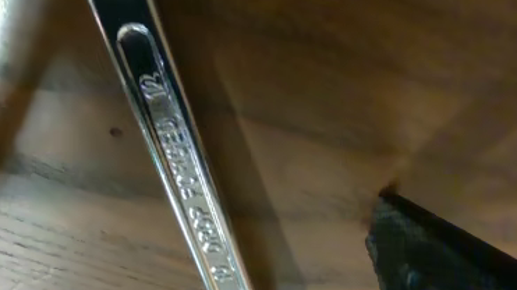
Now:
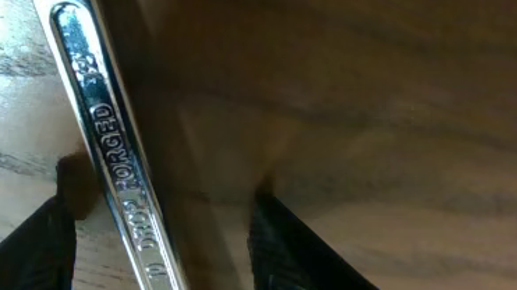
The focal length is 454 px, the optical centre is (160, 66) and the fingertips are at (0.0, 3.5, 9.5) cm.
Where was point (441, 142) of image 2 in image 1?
[455, 173]
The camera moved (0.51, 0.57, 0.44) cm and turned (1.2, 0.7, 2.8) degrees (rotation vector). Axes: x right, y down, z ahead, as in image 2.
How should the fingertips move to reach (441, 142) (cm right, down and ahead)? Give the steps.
Same point in image 1: (455, 173)
Lens distortion: small
Corrected for the turn = (455, 173) rotated by (-1.2, -0.7, -2.8) degrees = (454, 168)
Disparity in y = 168 - 142 = 26 px
Pixels from centre = 168 - 66 = 102 px
Depth = (focal length · move down - pixels from centre · move ahead) / disparity = (454 · 0.57 - 102 · 0.44) / 26 = (258.78 - 44.88) / 26 = 213.9 / 26 = 8.2 cm
Right of the camera = (x - centre x) · depth / focal length = (441 - 160) · 8.2 / 454 = 5.1 cm
Down from the camera = (y - centre y) · depth / focal length = (142 - 66) · 8.2 / 454 = 1.4 cm
From the fingertips = (right, down, depth) - fingertips = (5.1, 1.4, 8.2) - (0.0, 3.5, 9.5) = (5.1, -2.1, -1.3) cm
Between the fingers? no
